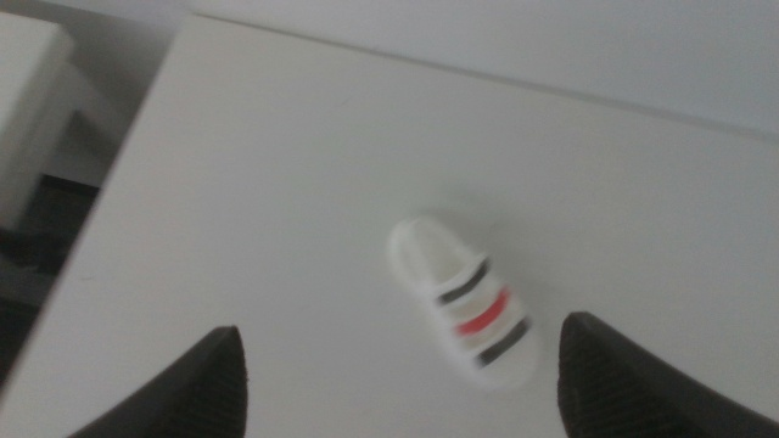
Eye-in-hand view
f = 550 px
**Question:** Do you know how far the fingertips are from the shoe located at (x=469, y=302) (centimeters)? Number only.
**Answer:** 22

